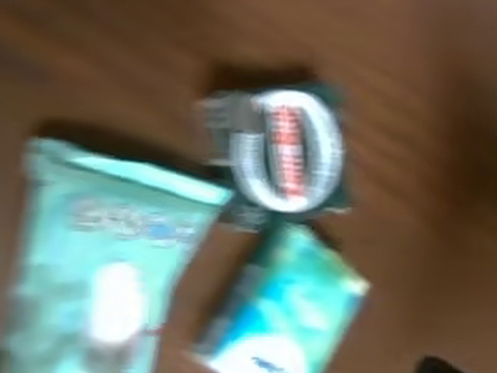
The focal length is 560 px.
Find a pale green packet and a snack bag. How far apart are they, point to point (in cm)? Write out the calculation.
Pale green packet: at (119, 214), depth ≈ 22.0 cm
Snack bag: at (276, 330), depth ≈ 25.1 cm
Gap across the image ≈ 8.5 cm
Depth gap = 25.1 − 22.0 = 3.1 cm
Distance = √(gap across the image² + depth gap²) = √(8.5² + 3.1²) = 9.0 cm
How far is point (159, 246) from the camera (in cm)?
22.8
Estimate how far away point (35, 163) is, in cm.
21.8
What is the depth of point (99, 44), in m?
0.241
